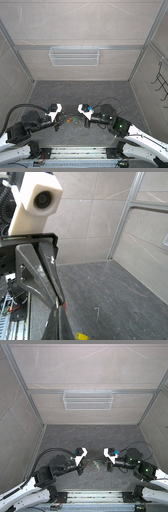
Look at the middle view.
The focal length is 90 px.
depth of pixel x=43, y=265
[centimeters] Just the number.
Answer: 12.0
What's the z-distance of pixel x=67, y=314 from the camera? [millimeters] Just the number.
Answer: 441
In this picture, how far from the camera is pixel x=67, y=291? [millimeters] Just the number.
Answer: 543
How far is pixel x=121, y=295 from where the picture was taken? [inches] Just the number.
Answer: 24.4
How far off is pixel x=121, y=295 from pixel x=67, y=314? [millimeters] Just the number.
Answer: 337
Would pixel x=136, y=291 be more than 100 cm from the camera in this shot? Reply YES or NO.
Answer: NO
